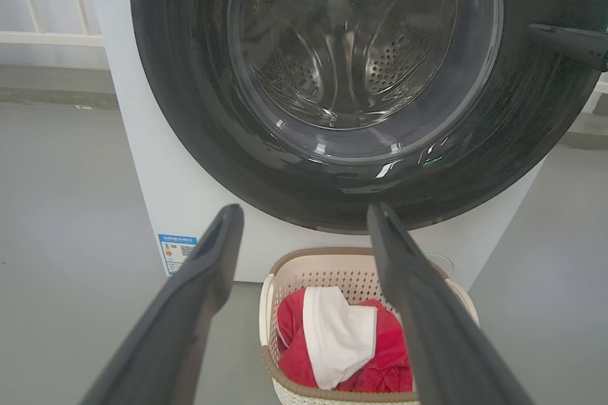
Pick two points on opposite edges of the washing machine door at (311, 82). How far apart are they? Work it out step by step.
True size: about 52.0 cm
Edges: (148, 82), (595, 82)
Size in pixels = 595 - 148 = 447 px
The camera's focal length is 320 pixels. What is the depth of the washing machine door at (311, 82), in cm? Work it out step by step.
Distance from the camera = focal length * true size / size in pixels = 320 * 52.0 / 447 = 37.2 cm
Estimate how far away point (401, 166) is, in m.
0.452
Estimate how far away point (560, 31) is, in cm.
31.6
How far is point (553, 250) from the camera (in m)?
0.826
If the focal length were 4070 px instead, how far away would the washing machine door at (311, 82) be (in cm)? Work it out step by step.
Distance from the camera = focal length * true size / size in pixels = 4070 * 52.0 / 447 = 473.5 cm
